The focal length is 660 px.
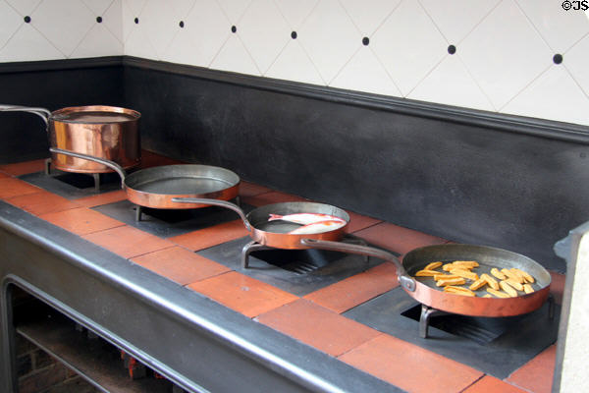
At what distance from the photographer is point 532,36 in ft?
4.98

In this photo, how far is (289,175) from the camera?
84.0 inches

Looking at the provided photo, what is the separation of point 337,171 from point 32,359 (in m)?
1.21

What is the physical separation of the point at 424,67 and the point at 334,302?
2.29 feet

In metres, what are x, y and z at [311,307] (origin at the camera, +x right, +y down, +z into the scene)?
(0.04, 0.23, 1.39)

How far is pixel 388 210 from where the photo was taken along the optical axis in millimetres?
1891

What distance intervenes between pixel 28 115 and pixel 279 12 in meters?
1.03

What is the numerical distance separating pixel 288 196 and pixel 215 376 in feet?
2.88

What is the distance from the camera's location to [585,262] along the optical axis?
0.86 meters

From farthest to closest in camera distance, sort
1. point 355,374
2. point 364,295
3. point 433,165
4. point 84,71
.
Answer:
1. point 84,71
2. point 433,165
3. point 364,295
4. point 355,374

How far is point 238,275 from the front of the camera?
1.53 meters

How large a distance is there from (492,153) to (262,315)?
2.37ft

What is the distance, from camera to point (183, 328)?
54.4 inches

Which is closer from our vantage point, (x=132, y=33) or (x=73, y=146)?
(x=73, y=146)

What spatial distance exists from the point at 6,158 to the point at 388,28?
148 centimetres

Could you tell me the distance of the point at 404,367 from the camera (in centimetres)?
116

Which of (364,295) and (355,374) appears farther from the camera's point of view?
(364,295)

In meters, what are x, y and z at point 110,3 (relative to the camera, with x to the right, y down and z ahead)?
(-0.72, -0.76, 2.57)

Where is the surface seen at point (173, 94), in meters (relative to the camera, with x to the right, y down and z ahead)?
(-0.46, -0.38, 2.48)

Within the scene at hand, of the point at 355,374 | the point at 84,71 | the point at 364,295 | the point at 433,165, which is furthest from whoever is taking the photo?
the point at 84,71

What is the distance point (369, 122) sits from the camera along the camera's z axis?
1.87 m

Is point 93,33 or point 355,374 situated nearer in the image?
point 355,374

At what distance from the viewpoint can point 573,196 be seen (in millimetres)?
1503
